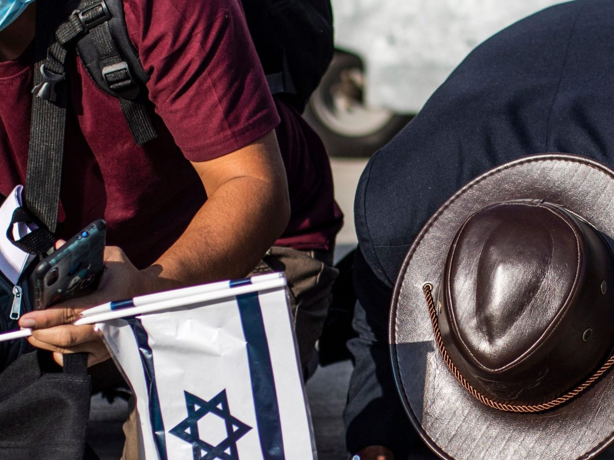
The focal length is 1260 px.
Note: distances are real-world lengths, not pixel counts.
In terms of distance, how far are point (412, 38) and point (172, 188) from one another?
434 centimetres

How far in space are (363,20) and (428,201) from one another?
4.44 metres

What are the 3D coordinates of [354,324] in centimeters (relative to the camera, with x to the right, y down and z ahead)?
(9, 18, 240)

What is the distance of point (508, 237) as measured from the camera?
6.25 feet

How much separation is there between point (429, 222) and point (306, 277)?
1.56 ft

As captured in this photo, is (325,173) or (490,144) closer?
(490,144)

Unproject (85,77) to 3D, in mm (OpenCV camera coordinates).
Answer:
(-373, -257, 2125)

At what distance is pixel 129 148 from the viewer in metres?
2.22

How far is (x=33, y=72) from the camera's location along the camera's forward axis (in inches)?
84.7

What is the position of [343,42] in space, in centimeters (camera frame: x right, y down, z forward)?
(19, -97, 654)

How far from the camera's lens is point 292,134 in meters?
2.48

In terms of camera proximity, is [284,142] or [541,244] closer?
[541,244]

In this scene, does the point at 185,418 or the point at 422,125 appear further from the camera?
the point at 422,125

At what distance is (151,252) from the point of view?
2.41m

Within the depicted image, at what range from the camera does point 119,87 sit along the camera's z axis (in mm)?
2068

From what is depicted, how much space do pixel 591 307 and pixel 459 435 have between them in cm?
32

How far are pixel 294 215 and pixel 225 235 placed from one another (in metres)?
0.62

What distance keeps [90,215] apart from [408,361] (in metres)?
0.66

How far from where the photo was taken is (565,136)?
7.09ft

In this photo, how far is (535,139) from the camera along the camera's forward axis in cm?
219

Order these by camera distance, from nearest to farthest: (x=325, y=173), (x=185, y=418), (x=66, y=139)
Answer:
(x=185, y=418)
(x=66, y=139)
(x=325, y=173)

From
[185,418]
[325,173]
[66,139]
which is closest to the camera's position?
[185,418]

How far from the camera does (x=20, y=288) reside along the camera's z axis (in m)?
2.24
